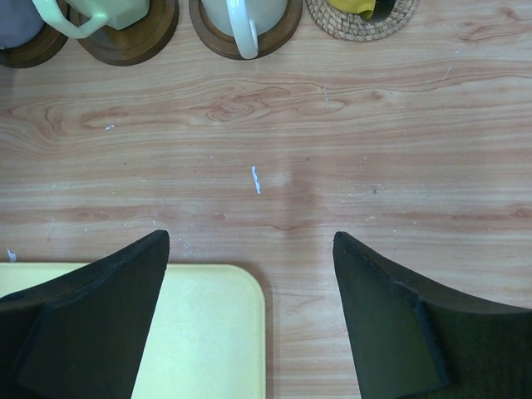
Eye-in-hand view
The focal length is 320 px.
end effector to the dark coaster @ (134, 45) axial = 234mm
the woven coaster @ (342, 25) sideways distance from gripper = 81mm right
lateral correction for the dark coaster @ (134, 45) = left
